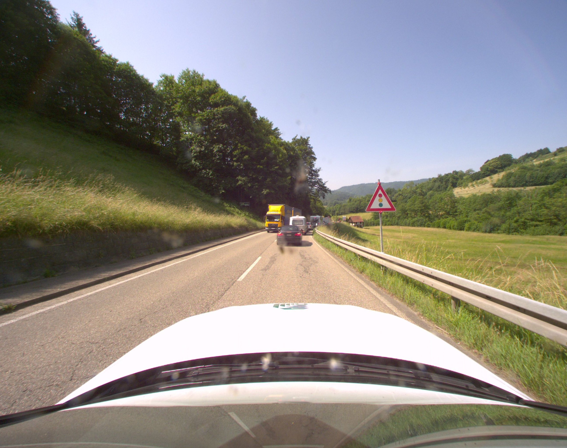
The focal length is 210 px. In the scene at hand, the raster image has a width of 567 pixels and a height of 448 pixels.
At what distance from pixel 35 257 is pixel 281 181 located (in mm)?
37268

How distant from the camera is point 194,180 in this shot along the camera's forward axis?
137 feet

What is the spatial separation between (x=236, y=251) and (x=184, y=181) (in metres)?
36.7

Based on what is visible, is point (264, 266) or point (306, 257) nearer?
point (264, 266)

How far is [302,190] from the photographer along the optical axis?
2258 inches

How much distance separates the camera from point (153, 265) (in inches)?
309

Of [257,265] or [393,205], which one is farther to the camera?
[257,265]

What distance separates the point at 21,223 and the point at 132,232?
3.79 meters

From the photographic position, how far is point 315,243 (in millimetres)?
15629

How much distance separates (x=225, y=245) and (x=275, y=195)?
2979 centimetres

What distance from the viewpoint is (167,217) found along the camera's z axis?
11834 millimetres

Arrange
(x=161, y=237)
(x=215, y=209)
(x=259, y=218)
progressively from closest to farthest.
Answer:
(x=161, y=237) → (x=215, y=209) → (x=259, y=218)

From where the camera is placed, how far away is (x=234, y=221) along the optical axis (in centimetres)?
2440

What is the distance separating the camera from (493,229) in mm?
79406

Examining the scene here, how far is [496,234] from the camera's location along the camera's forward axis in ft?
227

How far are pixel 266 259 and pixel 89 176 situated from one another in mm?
15446

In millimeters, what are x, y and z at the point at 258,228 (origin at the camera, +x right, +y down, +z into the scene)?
(-4825, 912, 35398)

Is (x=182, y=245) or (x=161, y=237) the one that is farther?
(x=182, y=245)

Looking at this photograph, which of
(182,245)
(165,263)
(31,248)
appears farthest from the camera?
(182,245)

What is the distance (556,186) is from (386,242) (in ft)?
217

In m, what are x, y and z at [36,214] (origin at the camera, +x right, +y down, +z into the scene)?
(-6.83, -0.23, 5.77)

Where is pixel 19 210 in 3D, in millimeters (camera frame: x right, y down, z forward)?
(-7051, -317, 5588)

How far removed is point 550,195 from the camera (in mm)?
72581
